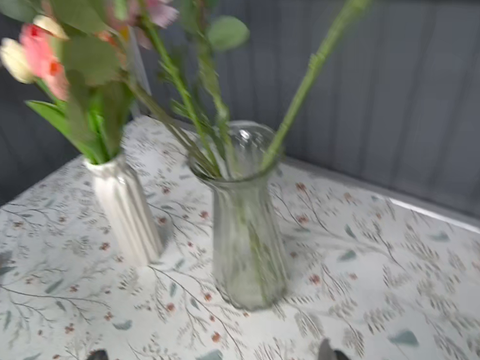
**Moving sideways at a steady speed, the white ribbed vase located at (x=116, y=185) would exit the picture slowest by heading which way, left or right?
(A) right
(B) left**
(A) right

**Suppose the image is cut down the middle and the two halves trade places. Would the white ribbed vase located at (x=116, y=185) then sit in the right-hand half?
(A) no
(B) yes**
(B) yes

